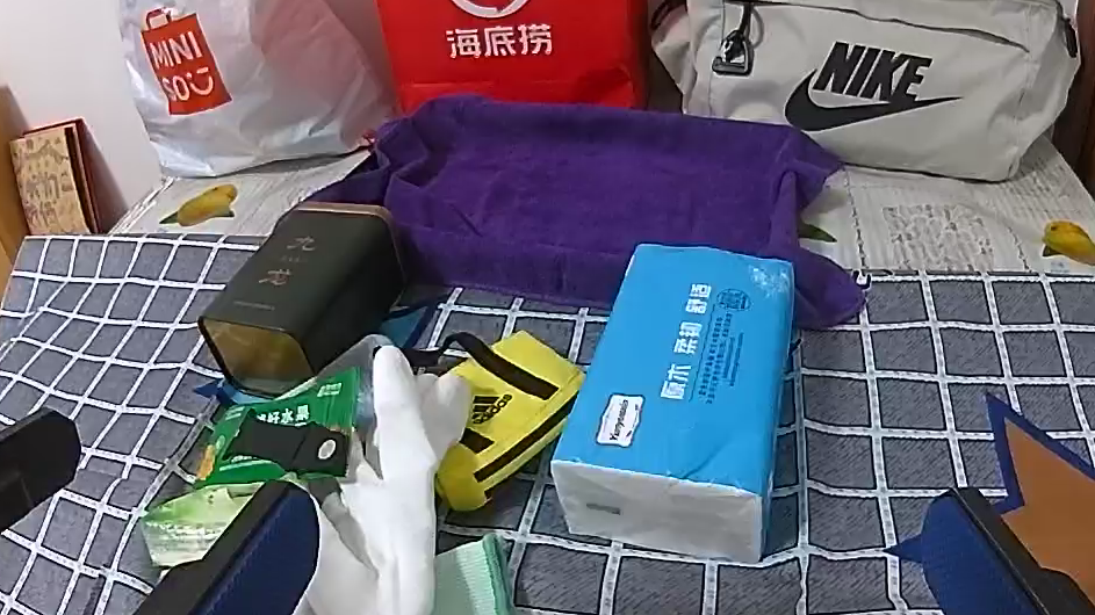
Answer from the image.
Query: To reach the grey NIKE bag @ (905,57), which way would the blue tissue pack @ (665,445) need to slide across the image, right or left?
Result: right
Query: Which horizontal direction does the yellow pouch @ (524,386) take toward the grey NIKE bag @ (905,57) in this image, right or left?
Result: right
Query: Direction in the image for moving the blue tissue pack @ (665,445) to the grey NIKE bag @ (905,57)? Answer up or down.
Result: up
